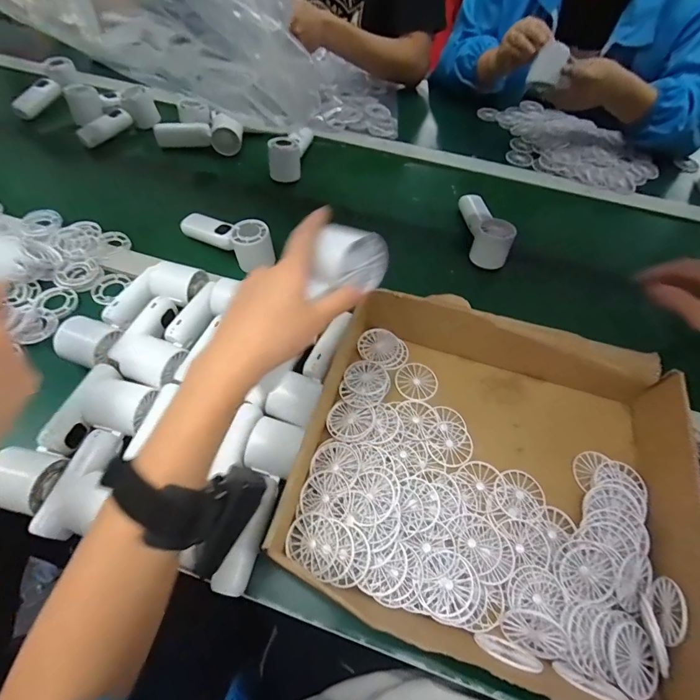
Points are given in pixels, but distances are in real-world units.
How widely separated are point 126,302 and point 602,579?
580 mm

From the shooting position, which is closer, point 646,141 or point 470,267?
point 470,267

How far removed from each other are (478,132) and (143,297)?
0.77 meters

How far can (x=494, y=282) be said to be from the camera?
1.989ft

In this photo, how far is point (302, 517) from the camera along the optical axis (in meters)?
0.37

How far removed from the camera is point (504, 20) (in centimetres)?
82.9

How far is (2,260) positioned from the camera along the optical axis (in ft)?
1.11

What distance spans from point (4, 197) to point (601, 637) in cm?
188.3

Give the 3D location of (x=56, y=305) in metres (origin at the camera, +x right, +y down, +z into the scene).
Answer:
(-0.386, -0.058, 0.512)

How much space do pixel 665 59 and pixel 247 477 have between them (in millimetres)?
1027

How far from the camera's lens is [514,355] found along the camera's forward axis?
46.7 centimetres

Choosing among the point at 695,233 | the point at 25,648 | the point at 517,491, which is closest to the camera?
the point at 25,648

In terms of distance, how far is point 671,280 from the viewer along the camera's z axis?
361 mm

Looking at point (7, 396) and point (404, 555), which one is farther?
point (404, 555)

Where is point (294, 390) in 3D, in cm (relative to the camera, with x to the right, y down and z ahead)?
(-6.1, 4.4, 42.7)

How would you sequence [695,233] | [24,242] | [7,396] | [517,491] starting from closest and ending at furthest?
1. [7,396]
2. [517,491]
3. [24,242]
4. [695,233]

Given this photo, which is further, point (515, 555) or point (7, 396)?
point (515, 555)

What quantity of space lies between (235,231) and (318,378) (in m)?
0.26

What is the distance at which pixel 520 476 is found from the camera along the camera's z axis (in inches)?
16.15

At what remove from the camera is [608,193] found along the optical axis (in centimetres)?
71.5

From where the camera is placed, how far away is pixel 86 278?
53.6 cm

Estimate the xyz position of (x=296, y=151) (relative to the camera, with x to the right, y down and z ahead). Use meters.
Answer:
(-0.093, -0.348, 0.683)

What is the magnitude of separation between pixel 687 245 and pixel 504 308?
15.03 inches
